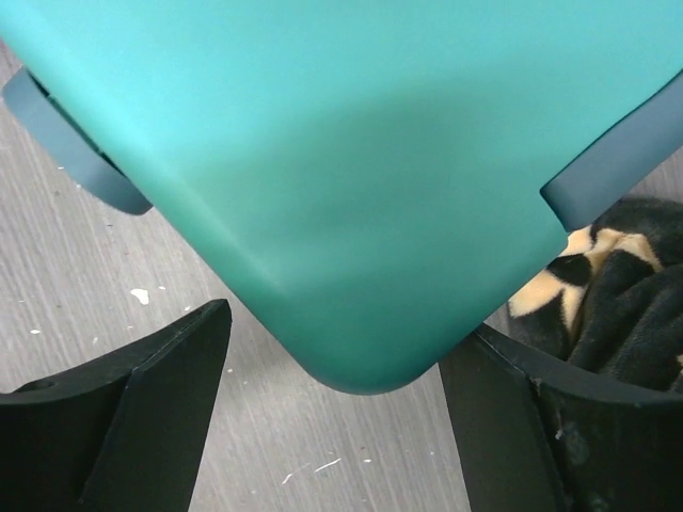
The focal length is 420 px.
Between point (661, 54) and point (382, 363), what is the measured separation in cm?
9.5

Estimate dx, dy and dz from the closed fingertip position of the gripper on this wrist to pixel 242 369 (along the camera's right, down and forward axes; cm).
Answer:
(-5.3, 4.7, 10.1)

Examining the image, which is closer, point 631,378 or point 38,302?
point 631,378

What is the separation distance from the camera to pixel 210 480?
255 mm

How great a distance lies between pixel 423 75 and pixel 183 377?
92 mm

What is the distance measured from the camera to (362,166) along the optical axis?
9.1cm

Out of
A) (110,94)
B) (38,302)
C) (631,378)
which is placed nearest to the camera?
(110,94)

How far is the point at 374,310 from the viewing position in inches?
3.75

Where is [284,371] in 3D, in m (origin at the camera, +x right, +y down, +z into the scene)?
(-0.031, 0.067, 0.252)

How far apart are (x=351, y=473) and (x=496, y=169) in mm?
230

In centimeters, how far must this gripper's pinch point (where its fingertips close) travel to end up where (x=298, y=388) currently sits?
12.2

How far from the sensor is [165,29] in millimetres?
84

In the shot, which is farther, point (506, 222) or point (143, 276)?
point (143, 276)

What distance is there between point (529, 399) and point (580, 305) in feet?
0.635

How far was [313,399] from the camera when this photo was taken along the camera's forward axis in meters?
0.256

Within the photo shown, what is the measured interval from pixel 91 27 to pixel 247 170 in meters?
0.041

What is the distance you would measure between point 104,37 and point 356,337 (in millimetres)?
82

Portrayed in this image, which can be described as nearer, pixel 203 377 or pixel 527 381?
pixel 527 381

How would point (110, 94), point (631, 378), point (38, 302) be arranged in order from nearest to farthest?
1. point (110, 94)
2. point (631, 378)
3. point (38, 302)

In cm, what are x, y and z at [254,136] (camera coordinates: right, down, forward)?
(-1.7, -2.6, 8.8)

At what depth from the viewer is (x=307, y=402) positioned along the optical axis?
0.838 feet

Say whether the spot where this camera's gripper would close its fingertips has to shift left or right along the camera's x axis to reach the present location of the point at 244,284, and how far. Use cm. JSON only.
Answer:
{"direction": "left", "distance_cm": 1.8}

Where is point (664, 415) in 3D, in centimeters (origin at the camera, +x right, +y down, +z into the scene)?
(3.7, 1.7, 4.6)

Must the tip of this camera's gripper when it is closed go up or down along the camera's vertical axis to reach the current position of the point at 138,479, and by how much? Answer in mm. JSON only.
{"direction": "down", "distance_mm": 26}

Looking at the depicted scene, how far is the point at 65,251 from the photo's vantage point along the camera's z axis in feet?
0.769

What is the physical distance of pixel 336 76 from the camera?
0.088 meters

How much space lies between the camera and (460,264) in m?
0.097
